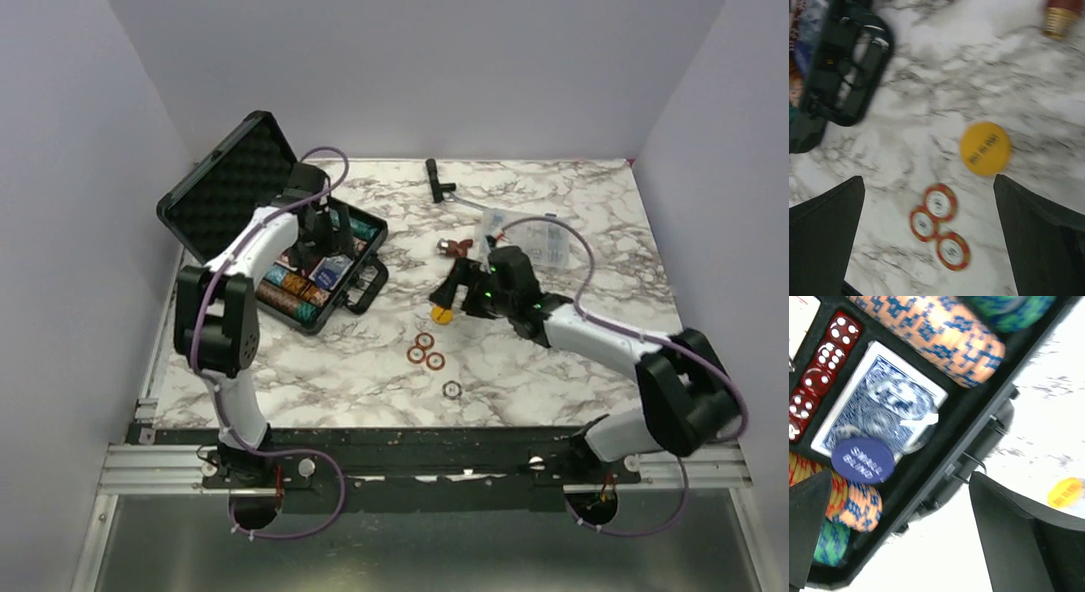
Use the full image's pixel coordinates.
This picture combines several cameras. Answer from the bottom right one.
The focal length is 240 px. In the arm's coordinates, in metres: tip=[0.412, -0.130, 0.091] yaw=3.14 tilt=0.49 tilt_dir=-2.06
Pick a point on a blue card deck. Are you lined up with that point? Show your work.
Blue card deck: pixel (881, 397)
Going straight down, the gripper lands at: (890, 452)
Offset right in the image ≈ -0.004 m
Offset up in the image ≈ 0.039 m
Image right, in the arm's axes = (cos(yaw), sin(yaw)) = (cos(3.14), sin(3.14)) = (-1.000, 0.002)
Image up, in the arm's axes = (-sin(yaw), cos(yaw)) = (-0.002, -1.000)
Move = offset right × image right + offset up × image up = -0.004 × (-1.000, 0.002) + 0.039 × (-0.002, -1.000) = (0.004, -0.039) m
Goal = tip + move = (0.412, -0.130) + (0.004, -0.039) = (0.416, -0.169) m
Distance to move = √(0.004² + (-0.039)²) = 0.039 m
Lined up (within 0.02 m)? 0.039 ≥ 0.02, so no
